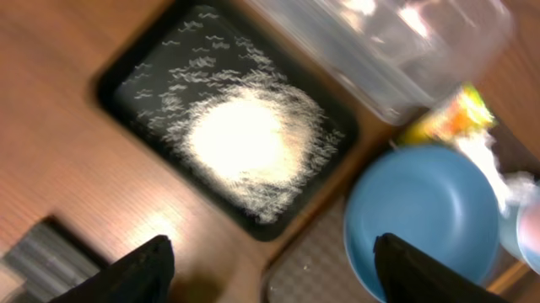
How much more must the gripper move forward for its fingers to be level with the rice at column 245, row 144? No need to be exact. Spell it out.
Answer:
Twenty-four centimetres
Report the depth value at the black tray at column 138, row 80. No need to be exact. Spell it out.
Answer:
Thirty-three centimetres
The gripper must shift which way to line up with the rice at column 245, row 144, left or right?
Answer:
Left
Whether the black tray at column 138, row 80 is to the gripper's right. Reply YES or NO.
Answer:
NO
